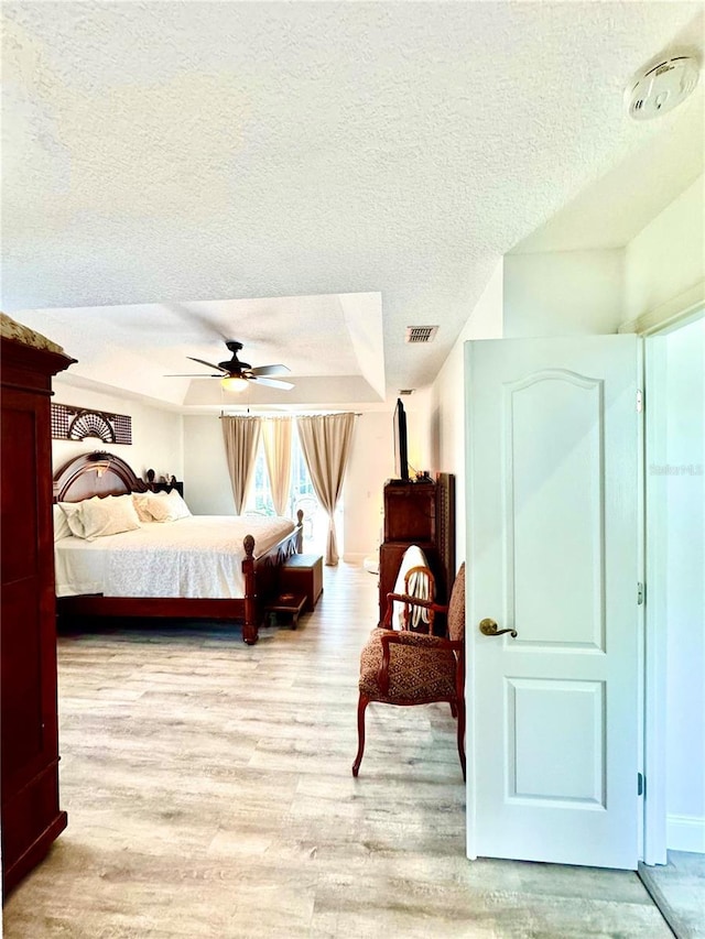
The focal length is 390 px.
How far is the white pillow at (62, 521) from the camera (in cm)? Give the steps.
Edges: (56, 503), (58, 541)
True span ~ 38.1 cm
Span in the image = sqrt((58 - 56)**2 + (541 - 503)**2) = 38 px
Distance = focal length * true span / span in the image = 390 * 38.1 / 38 = 391.0 cm
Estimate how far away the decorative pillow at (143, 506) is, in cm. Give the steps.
Edges: (138, 493), (146, 522)
True span ~ 38.7 cm
Span in the image = sqrt((146 - 138)**2 + (522 - 493)**2) = 30 px
Distance = focal length * true span / span in the image = 390 * 38.7 / 30 = 503.1 cm
